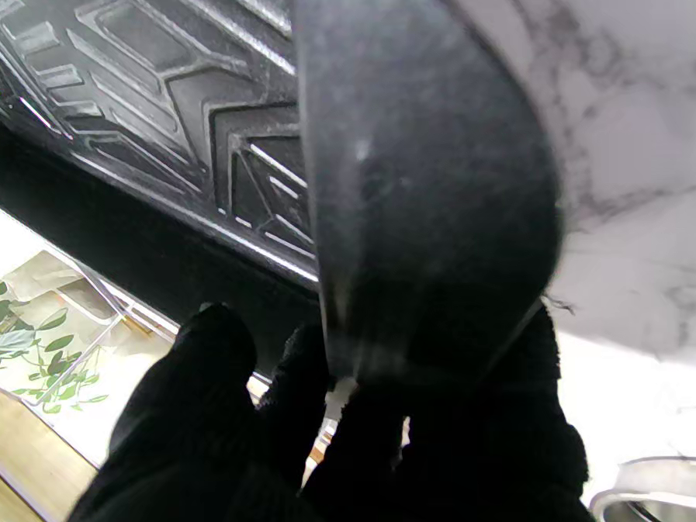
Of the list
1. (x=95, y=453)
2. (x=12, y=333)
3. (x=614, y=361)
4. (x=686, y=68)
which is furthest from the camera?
(x=12, y=333)

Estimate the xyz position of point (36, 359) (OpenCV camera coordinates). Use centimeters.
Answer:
(-64.2, 20.2, 81.8)

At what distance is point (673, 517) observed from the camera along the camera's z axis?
205mm

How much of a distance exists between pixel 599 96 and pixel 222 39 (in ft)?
0.306

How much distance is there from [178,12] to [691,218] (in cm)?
13.7

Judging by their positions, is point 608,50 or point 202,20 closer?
point 608,50

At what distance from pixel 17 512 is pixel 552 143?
300 millimetres

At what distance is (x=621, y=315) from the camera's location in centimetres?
12.9

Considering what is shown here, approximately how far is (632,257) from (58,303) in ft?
3.487

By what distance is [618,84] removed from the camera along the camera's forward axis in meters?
0.087

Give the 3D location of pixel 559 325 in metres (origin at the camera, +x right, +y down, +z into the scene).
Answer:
(0.071, 0.022, 0.146)

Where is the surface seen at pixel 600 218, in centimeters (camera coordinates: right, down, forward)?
(6.3, -1.0, 11.0)

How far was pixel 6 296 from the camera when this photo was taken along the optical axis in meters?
0.882

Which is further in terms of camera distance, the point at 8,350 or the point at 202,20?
the point at 8,350

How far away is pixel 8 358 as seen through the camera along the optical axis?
81.0 cm

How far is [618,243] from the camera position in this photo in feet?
0.369

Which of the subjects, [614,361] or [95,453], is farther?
[95,453]

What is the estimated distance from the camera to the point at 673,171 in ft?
0.308

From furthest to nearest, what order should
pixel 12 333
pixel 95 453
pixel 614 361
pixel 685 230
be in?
pixel 12 333, pixel 95 453, pixel 614 361, pixel 685 230

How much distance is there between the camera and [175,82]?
139mm

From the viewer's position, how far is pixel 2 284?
35.30 inches

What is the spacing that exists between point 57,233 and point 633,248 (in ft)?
0.835

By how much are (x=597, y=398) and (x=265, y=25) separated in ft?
0.559
